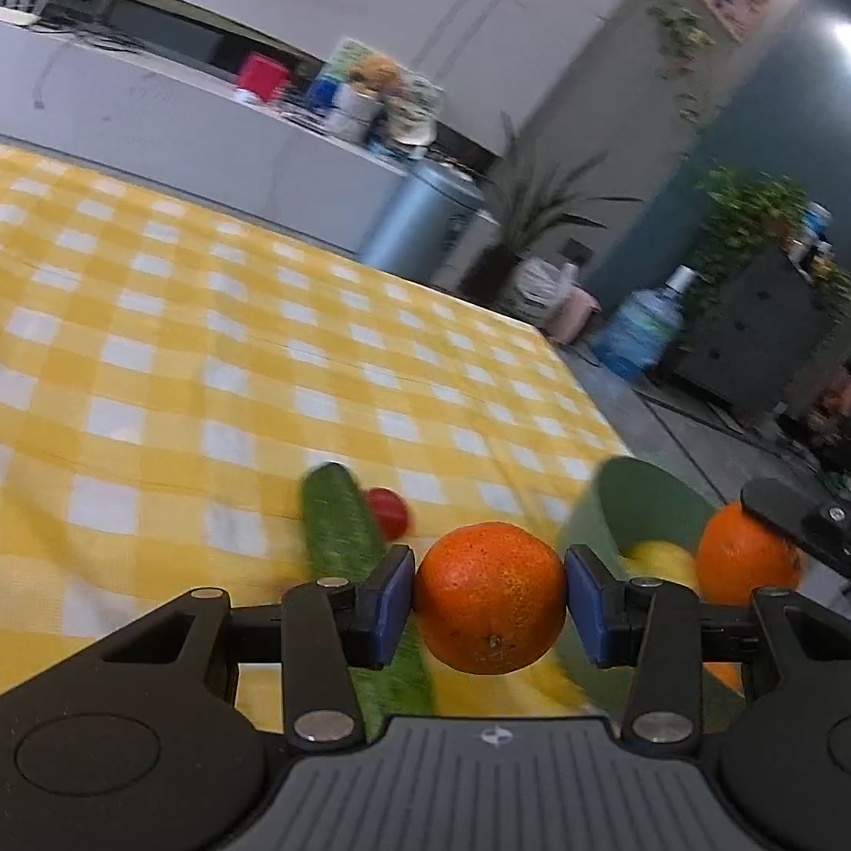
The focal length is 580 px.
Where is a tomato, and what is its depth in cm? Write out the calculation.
Pixel: (392, 507)
Edges: (378, 487), (403, 535)
Size in pixels = √((403 − 378)² + (535 − 487)²) = 54 px
True size ≈ 2.7 cm
Distance from the camera = focal length × true size / size in pixels = 580 × 2.7 / 54 = 29.0 cm
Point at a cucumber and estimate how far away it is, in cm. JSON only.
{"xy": [345, 545], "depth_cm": 22.5}
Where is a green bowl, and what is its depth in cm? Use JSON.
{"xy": [632, 504], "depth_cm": 37.2}
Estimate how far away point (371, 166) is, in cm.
153.0
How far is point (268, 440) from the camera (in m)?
0.29
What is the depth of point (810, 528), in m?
0.15
